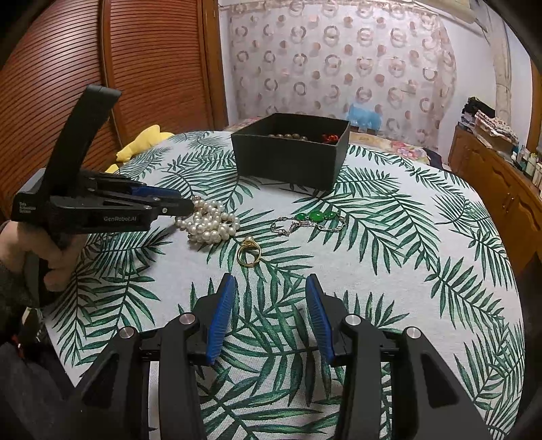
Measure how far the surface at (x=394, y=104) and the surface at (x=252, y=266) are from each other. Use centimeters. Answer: About 211.2 centimeters.
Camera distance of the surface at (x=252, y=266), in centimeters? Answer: About 16.1 centimeters.
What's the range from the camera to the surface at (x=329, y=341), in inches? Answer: About 2.7 inches.
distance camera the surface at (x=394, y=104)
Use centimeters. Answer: About 144.3 centimeters.
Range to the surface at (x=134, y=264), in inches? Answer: About 6.6 inches.
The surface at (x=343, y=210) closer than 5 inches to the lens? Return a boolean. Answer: False
